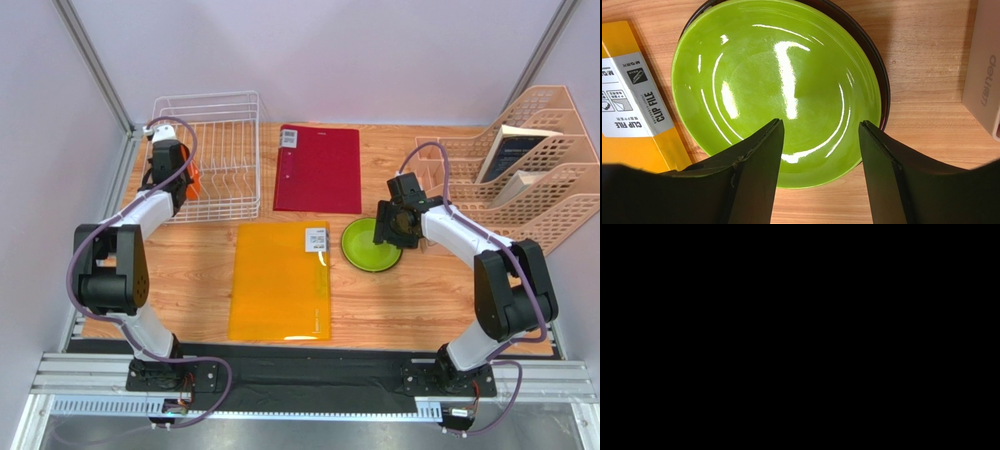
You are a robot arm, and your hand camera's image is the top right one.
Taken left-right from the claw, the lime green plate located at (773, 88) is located 4 cm to the left.
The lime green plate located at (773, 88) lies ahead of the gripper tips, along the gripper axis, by 3 cm.
